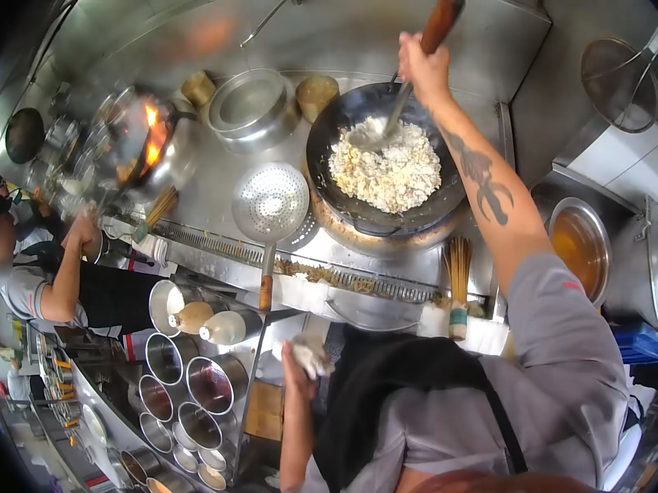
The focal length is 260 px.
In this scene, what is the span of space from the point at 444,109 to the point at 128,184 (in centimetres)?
114.1

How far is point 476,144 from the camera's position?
279mm

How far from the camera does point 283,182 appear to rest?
0.787 meters

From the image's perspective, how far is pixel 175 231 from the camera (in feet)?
3.025

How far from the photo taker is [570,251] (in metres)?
0.549

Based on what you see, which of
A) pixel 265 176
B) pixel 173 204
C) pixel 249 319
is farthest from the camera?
pixel 173 204

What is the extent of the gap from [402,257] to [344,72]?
30.93 inches

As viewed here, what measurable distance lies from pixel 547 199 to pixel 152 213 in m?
1.447

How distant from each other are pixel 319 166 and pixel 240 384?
681 millimetres

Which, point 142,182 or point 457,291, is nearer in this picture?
point 457,291

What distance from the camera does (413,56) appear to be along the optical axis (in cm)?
25.2

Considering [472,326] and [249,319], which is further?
[249,319]

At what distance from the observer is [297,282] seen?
713mm

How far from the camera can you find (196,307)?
58.7cm

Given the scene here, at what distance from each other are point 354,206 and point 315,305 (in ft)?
0.942

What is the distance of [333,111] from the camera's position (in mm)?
654

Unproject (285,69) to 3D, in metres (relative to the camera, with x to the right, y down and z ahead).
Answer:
(-0.195, -0.737, 0.866)

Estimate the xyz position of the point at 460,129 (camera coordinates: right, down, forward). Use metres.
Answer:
(0.177, -0.160, 0.285)

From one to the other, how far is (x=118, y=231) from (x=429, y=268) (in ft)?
4.418

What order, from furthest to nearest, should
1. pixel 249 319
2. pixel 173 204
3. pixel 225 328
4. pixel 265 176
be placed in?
pixel 173 204
pixel 265 176
pixel 249 319
pixel 225 328

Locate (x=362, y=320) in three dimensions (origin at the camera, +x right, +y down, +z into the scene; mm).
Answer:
(87, 197, 656)

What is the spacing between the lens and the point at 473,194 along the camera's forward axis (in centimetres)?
30.5

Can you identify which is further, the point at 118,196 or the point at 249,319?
the point at 118,196
